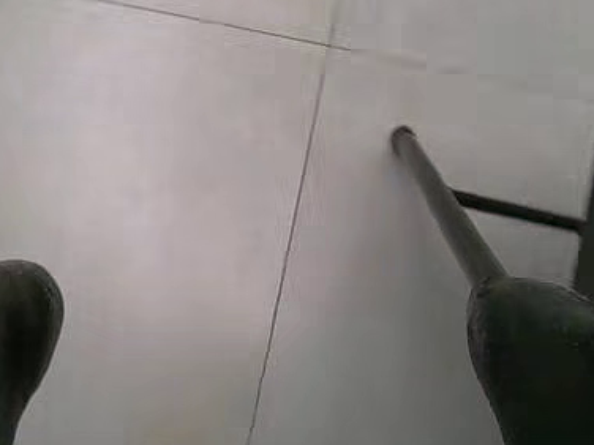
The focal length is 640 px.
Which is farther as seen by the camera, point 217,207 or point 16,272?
point 217,207

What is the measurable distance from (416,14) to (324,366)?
391 mm

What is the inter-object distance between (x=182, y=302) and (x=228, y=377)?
0.091m

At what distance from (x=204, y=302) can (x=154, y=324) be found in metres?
0.057

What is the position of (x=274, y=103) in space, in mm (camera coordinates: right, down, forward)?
(-26, -127, 689)

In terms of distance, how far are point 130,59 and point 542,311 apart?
2.152 feet

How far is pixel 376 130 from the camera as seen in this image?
0.696 meters

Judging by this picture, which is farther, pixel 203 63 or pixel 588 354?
pixel 203 63

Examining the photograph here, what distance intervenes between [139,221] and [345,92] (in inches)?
10.17

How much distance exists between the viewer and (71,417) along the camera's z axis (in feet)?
2.043

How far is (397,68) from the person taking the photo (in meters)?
0.709

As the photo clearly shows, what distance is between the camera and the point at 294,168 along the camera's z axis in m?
0.681

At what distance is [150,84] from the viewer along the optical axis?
26.63 inches

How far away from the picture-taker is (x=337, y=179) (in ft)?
2.244

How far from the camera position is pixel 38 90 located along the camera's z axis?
26.10 inches

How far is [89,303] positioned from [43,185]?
0.134m

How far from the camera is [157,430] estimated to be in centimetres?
63.3

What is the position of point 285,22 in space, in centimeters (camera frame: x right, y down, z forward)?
(-1.4, -21.6, 70.4)

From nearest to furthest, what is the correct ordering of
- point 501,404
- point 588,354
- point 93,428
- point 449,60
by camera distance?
point 588,354
point 501,404
point 93,428
point 449,60

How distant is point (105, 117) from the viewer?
666 millimetres

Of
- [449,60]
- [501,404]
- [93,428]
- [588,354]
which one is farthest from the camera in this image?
[449,60]

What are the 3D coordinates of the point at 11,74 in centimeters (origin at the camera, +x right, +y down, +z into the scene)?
(-30.6, -15.9, 66.2)

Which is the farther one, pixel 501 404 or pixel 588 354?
pixel 501 404
